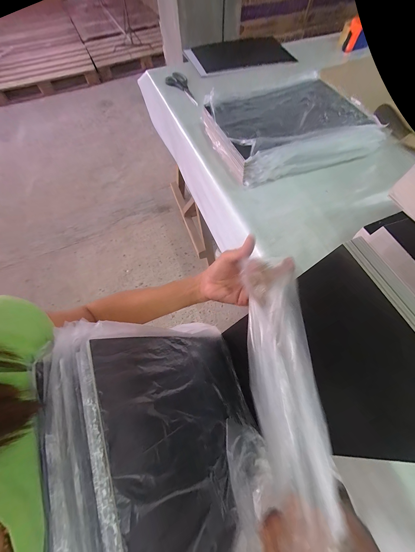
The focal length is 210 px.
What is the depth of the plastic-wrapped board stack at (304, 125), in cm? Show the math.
Endpoints: (212, 147), (382, 125)
Physical size ≈ 45.5 cm
Size in pixels = √((382 - 212)² + (147 - 125)²) = 171 px
Distance from the camera = focal length · physical size / size in pixels = 210 · 45.5 / 171 = 55.9 cm
